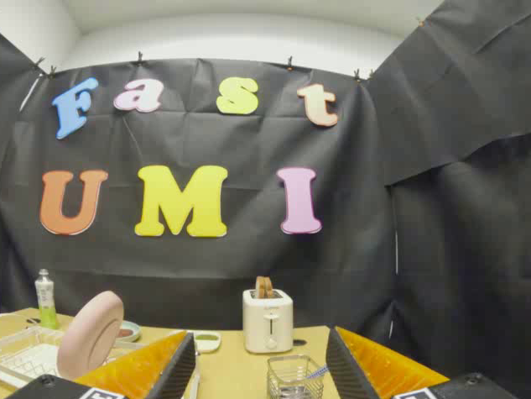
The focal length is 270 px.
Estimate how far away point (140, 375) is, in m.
0.090
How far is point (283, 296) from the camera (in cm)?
68.2
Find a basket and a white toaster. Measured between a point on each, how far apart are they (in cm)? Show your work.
Basket: pixel (295, 392), depth ≈ 32.1 cm
White toaster: pixel (266, 312), depth ≈ 63.0 cm
Gap in the image plane ≈ 5.6 cm
Depth gap = 63.0 - 32.1 = 30.9 cm
Distance = sqrt(gap in the image plane^2 + depth gap^2) = sqrt(5.6^2 + 30.9^2) = 31.4 cm
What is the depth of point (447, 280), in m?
0.741
